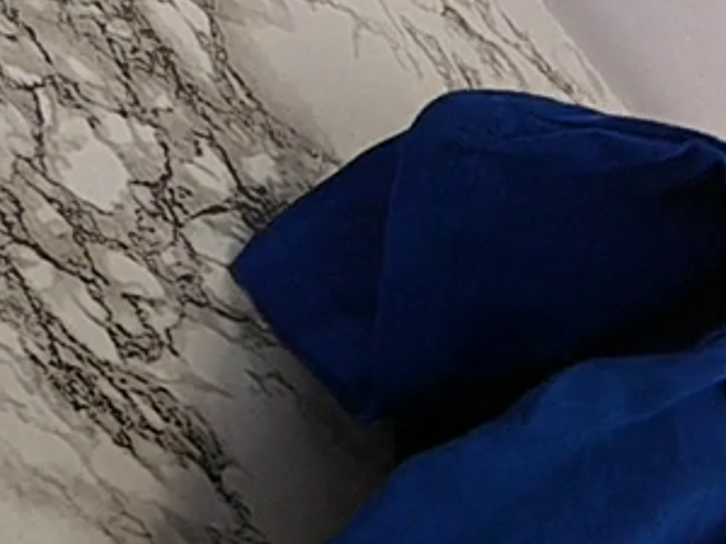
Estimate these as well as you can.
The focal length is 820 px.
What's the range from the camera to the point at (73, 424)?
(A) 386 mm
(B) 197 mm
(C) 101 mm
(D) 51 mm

B

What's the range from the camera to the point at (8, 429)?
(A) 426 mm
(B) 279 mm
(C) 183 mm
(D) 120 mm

C

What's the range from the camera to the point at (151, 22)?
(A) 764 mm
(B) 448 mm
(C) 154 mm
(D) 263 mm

D

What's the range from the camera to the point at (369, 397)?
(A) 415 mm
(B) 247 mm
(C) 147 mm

B

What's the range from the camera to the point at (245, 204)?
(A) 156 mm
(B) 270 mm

B

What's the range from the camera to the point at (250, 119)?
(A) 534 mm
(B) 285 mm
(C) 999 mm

B

